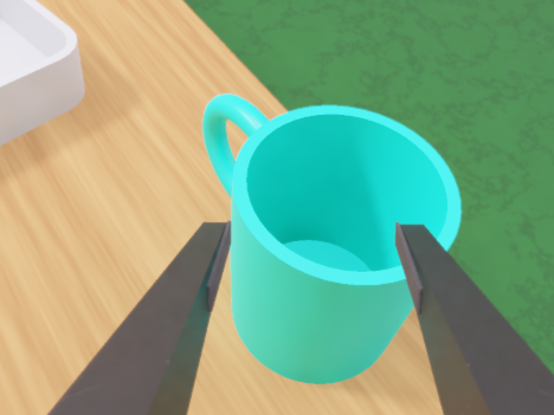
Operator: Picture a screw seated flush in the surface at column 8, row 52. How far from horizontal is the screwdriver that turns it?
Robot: Around 90°.
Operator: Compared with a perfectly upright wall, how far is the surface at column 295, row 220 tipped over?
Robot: Around 4°.
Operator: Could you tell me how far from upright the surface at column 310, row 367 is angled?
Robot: Around 4°.
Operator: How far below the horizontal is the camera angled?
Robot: Around 52°.
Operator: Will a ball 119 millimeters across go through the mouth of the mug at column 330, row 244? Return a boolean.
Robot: False
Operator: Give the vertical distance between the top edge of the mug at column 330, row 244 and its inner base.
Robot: Around 73 millimeters.
